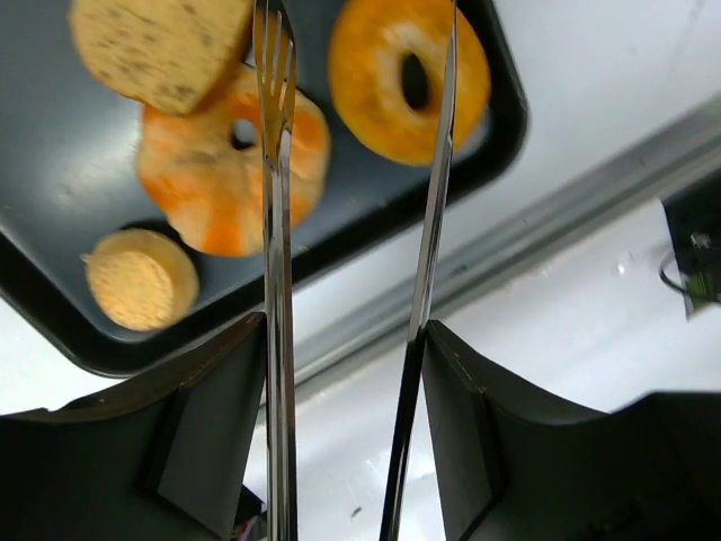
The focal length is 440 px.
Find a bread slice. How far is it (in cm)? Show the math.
Pixel: (161, 53)
Edge pixels: (80, 57), (238, 57)
Size in the image = 238 - 80 = 158 px
Actual size ~ 7.4 cm
Distance = focal length * actual size / size in the image = 440 * 7.4 / 158 = 20.6 cm
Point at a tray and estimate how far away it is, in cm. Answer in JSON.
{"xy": [71, 191], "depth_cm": 27.1}
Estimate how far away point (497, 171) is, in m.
0.282
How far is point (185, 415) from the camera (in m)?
0.084
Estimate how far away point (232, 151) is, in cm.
24.8
